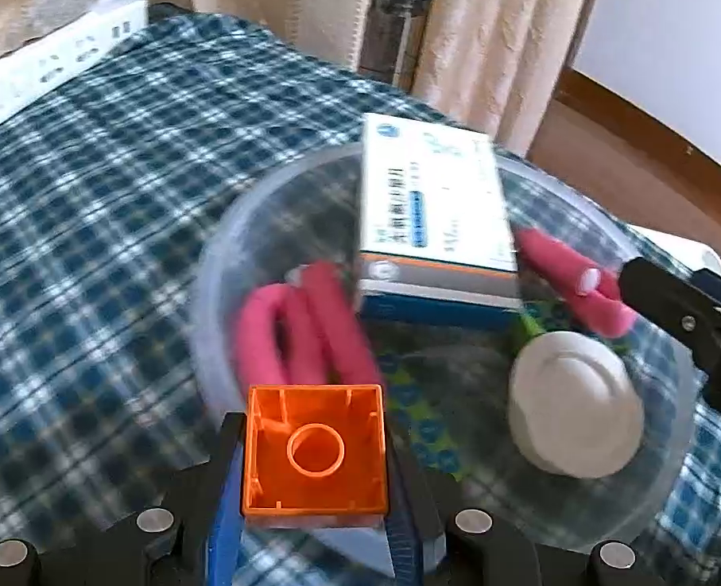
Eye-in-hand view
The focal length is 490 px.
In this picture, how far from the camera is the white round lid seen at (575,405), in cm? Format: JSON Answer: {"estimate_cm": 18.1}
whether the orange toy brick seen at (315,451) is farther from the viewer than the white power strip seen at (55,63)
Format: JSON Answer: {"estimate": false}
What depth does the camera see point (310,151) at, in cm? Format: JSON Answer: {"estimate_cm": 29.2}
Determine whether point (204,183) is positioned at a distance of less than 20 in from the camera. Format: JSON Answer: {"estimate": true}
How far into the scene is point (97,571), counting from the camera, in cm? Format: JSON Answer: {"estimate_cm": 5.8}
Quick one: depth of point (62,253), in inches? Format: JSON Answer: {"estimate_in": 8.4}
